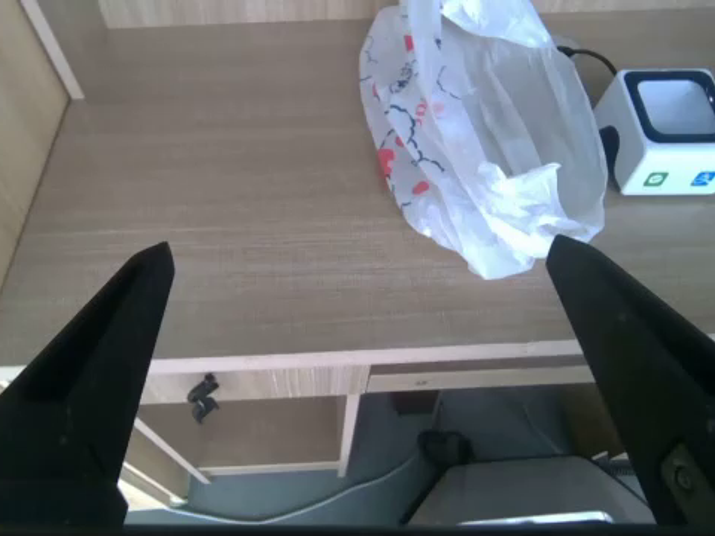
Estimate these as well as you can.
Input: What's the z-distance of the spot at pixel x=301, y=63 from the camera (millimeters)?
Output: It's 590 mm away.
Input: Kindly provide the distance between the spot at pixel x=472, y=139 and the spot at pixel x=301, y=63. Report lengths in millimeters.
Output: approx 301 mm
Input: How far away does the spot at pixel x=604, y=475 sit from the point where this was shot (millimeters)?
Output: Somewhere near 1027 mm.
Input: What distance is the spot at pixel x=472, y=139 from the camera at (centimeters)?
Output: About 37.6 cm.
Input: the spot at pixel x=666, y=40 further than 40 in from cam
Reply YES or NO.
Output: NO
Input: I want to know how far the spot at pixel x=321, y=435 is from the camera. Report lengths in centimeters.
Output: About 92.6 cm.
